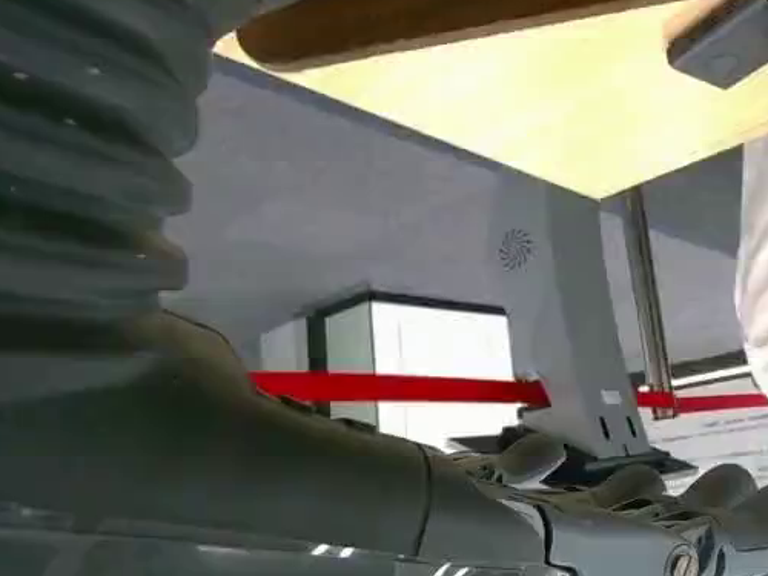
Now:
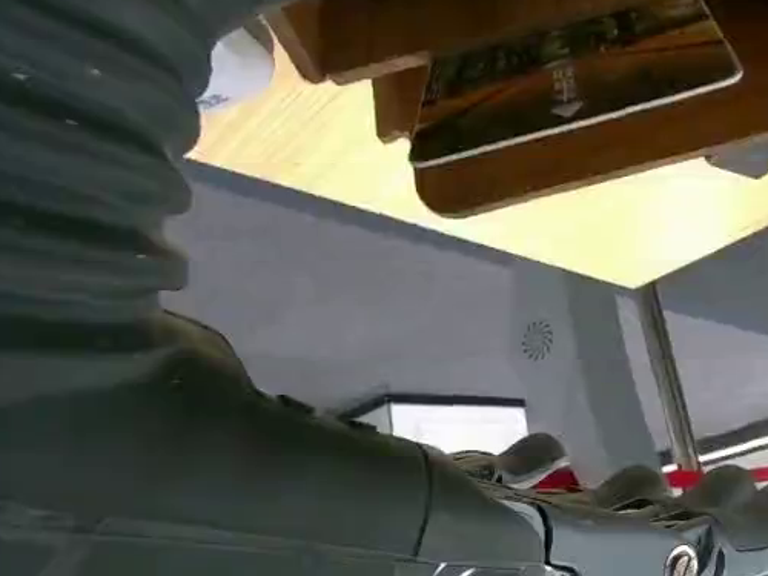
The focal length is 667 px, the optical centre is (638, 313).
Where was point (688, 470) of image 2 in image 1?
[659, 392]
